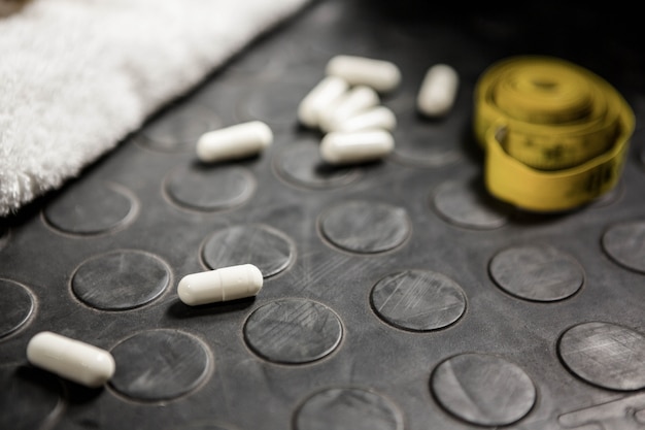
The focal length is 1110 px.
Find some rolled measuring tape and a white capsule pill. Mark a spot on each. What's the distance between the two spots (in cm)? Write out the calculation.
Rolled measuring tape: at (549, 132), depth ≈ 29.9 cm
White capsule pill: at (71, 359), depth ≈ 24.1 cm
Offset in the image plane ≈ 12.8 cm
Depth offset = 29.9 - 24.1 = 5.8 cm
Straight-line distance = √(offset in the image plane² + depth offset²) = √(12.8² + 5.8²) = 14.1 cm
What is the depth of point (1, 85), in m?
0.283
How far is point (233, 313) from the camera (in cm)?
25.9
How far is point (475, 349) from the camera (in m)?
0.252
